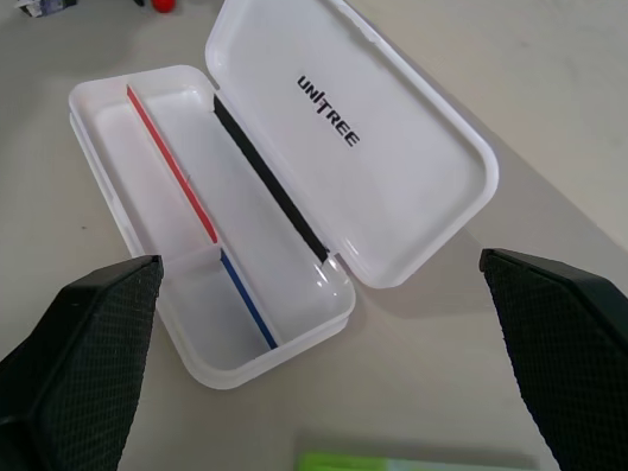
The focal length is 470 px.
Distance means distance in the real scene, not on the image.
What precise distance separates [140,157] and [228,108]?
63 millimetres

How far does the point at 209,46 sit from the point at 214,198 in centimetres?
10.5

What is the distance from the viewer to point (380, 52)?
0.755ft

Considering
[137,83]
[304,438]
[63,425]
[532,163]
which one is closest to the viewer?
[63,425]

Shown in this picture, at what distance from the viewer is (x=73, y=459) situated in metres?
0.06

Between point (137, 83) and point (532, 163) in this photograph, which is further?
point (532, 163)

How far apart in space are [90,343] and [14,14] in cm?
36.3

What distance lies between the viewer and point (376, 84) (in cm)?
23.3

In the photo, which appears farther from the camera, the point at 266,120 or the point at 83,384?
the point at 266,120

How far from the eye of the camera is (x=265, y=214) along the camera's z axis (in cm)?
27.4

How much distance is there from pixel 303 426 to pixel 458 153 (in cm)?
14.3

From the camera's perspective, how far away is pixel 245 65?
0.961ft

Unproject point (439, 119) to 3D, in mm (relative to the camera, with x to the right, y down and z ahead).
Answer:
(57, -53, 216)

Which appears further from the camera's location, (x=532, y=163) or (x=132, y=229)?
(x=532, y=163)

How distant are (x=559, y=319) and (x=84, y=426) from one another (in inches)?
2.89

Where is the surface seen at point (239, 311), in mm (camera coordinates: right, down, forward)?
(-38, 38, 233)

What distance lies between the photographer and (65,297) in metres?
0.07

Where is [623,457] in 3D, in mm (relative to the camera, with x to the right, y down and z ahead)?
(40, 29, 64)

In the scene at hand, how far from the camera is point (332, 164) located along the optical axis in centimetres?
25.8

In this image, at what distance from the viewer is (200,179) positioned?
275 millimetres

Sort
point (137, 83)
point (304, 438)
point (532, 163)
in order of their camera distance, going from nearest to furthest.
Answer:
point (304, 438), point (137, 83), point (532, 163)

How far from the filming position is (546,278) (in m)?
0.08

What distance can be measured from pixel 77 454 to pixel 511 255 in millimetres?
83
